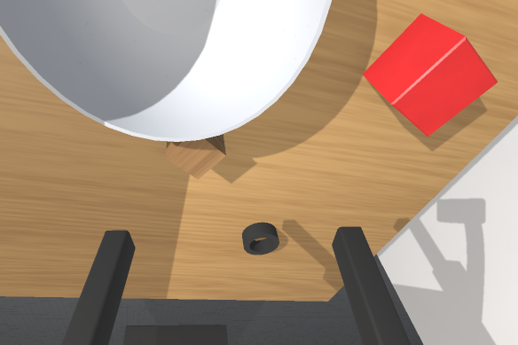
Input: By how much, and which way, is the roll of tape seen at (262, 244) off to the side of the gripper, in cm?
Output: 4 centimetres to the right
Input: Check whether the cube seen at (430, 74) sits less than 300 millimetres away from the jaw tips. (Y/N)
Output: Y
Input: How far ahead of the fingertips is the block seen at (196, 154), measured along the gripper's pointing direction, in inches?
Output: 4 inches
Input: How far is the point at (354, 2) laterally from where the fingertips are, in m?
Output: 0.09 metres to the right
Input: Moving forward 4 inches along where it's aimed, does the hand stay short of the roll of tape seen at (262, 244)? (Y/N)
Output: Y
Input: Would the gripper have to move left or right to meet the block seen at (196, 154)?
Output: left
